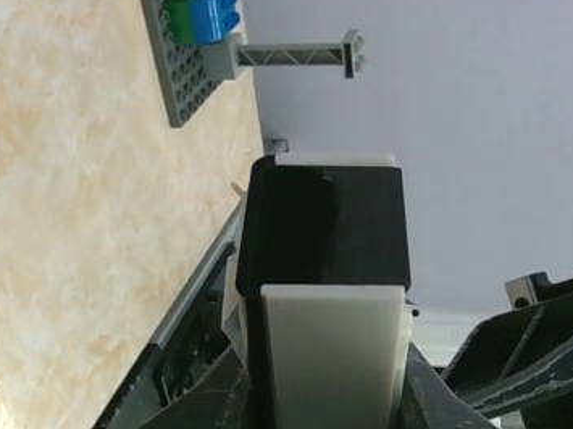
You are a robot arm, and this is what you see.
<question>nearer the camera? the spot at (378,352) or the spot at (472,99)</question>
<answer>spot at (378,352)</answer>
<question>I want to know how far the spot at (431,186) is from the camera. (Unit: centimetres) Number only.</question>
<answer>85.8</answer>
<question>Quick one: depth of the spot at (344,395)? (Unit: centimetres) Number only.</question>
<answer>10.3</answer>
